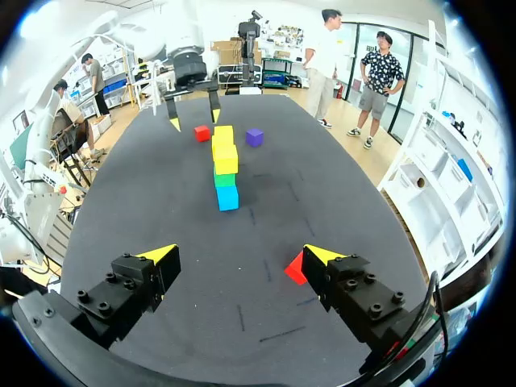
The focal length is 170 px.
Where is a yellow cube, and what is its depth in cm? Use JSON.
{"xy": [226, 156], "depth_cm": 21.7}
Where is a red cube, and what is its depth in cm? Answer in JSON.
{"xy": [203, 135], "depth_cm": 39.7}
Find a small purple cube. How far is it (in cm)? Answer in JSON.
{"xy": [253, 135], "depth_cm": 37.6}
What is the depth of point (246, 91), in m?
2.14
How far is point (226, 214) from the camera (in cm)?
26.3
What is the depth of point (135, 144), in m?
0.41
